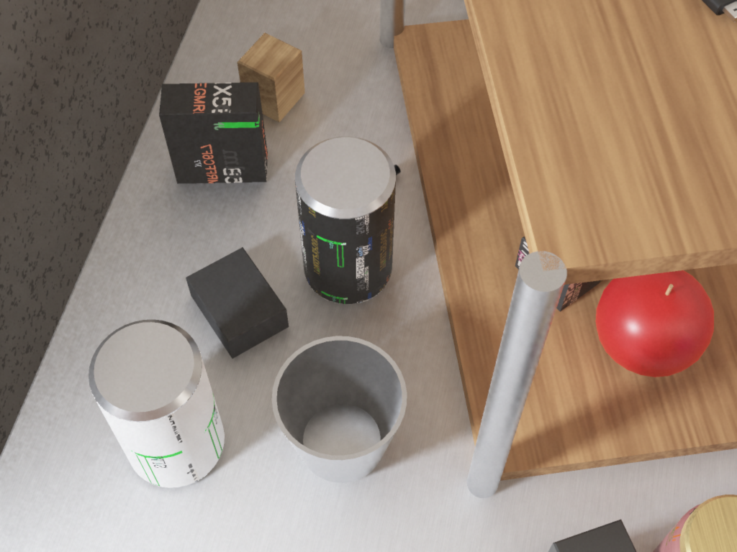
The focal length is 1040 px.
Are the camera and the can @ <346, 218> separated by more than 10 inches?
yes
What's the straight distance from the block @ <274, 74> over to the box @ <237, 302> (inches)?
roughly 7.5 inches
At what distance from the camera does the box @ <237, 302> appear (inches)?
roughly 29.0 inches
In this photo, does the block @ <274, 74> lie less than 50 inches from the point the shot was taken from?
yes
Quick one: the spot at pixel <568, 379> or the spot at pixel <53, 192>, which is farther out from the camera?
the spot at pixel <53, 192>
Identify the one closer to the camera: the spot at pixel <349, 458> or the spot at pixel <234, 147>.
the spot at pixel <349, 458>
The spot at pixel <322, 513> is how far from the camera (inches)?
roughly 27.1 inches
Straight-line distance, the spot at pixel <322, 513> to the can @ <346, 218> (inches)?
roughly 7.7 inches
